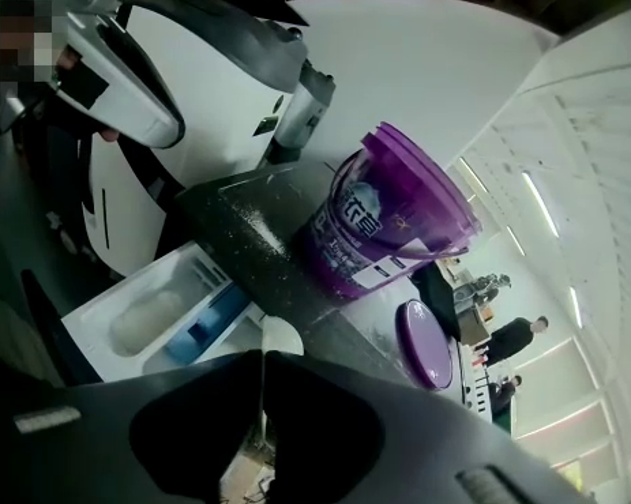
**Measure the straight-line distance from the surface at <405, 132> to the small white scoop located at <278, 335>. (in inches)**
59.5

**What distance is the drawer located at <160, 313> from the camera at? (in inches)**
7.0

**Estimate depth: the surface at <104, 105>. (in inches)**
2.2

